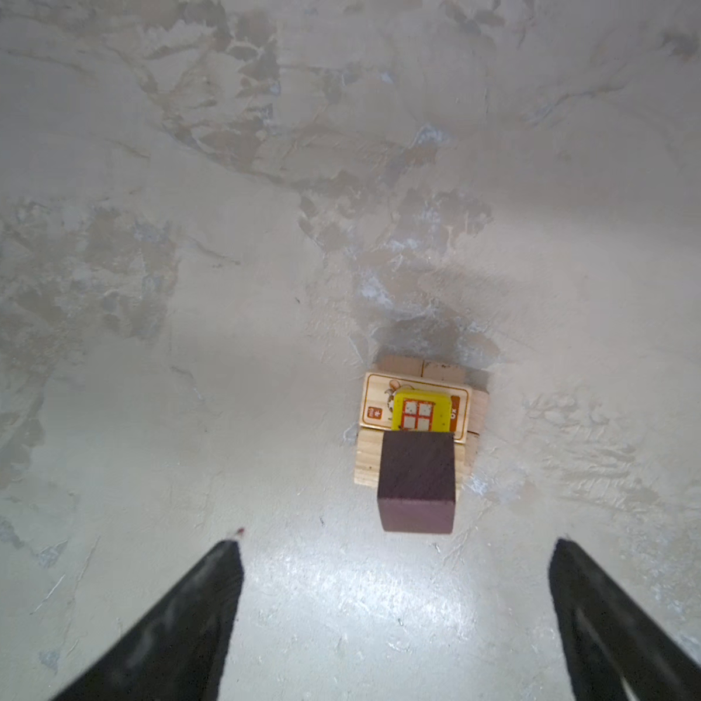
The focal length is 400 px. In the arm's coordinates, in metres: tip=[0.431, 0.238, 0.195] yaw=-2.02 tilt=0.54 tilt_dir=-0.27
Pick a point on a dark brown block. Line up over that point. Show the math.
Dark brown block: at (416, 456)
Where the gripper would land: (407, 496)
Gap right in the image ≈ 0.003 m
Gap up in the image ≈ 0.012 m
Image right, in the arm's axes = (cos(yaw), sin(yaw)) = (cos(-2.02), sin(-2.02)) = (-0.434, -0.901)
Image up, in the arm's axes = (-sin(yaw), cos(yaw)) = (0.901, -0.434)
Move = gap right * image right + gap up * image up = 0.003 * (-0.434, -0.901) + 0.012 * (0.901, -0.434) = (0.010, -0.008) m
Target = tip + move = (0.431, 0.238) + (0.010, -0.008) = (0.441, 0.230) m
Length of the move = sqrt(0.010^2 + (-0.008)^2) = 0.013 m
Lined up before moving (within 0.02 m)? 0.013 < 0.02, so yes
